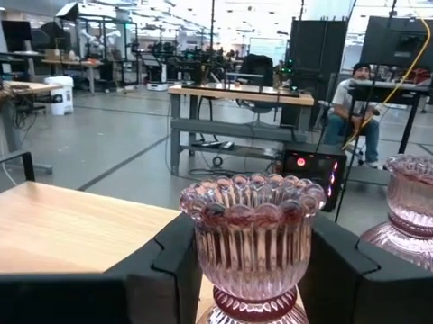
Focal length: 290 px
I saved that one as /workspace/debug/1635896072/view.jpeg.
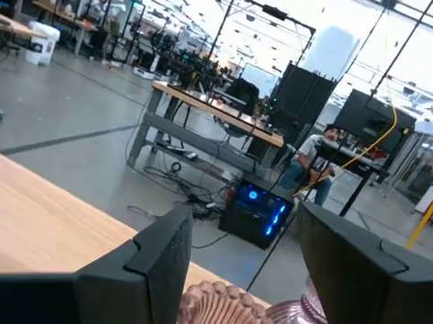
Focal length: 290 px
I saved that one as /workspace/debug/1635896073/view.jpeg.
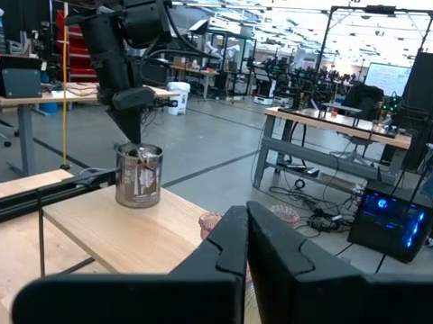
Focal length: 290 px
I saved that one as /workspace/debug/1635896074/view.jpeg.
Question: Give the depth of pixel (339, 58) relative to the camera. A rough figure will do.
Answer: 12 feet

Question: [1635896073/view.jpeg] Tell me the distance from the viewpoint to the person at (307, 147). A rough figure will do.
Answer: 11 feet

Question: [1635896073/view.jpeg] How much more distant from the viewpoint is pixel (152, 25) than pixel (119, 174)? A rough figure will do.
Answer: 9 feet

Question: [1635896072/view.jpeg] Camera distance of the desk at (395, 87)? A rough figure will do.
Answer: 7 feet

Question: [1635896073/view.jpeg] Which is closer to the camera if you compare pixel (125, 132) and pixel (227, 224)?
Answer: Pixel (227, 224)

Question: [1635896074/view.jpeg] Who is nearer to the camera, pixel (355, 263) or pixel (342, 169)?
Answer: Pixel (355, 263)

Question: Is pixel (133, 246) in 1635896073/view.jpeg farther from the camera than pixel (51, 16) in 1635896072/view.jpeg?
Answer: No

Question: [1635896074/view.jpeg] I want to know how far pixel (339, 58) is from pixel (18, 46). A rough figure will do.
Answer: 14 feet

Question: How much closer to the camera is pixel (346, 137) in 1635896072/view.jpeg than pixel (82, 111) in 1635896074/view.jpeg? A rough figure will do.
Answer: 6 feet

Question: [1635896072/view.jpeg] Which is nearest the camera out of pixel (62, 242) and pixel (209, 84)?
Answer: Pixel (62, 242)

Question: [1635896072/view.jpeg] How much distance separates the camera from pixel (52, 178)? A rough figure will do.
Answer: 8 feet

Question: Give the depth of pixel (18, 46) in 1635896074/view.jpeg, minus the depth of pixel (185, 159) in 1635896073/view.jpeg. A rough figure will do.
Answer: 4 feet

